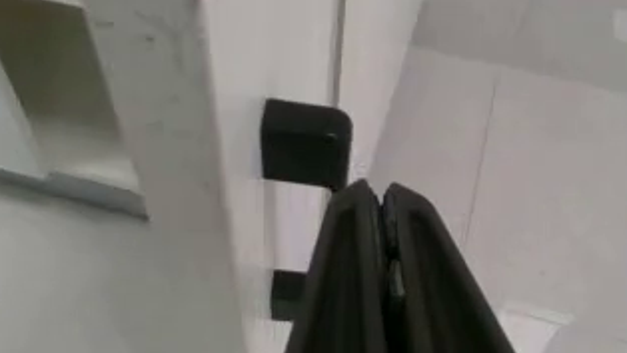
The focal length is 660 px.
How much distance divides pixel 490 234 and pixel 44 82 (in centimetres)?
66.9

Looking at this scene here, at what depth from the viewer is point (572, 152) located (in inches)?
40.42

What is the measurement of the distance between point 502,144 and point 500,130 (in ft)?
0.095

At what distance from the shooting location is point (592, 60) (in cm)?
113.3

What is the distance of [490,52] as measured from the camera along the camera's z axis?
1161 mm

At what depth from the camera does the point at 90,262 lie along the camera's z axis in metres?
0.924

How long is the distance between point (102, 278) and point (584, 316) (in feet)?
2.180

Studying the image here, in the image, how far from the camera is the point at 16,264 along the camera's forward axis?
3.043 ft

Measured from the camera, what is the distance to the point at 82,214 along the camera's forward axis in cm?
97.0

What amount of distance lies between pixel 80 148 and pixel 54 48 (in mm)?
182

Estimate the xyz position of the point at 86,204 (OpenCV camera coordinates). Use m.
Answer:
(-0.334, 0.045, 0.981)

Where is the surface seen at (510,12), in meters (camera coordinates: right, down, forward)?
(0.359, -0.293, 1.196)

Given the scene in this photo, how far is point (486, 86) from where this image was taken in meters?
1.113

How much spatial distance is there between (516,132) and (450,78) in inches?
5.96

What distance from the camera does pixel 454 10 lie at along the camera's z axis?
1.208 m

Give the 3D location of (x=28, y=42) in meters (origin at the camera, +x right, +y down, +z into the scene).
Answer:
(-0.407, -0.190, 0.969)

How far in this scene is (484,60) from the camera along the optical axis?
1150mm
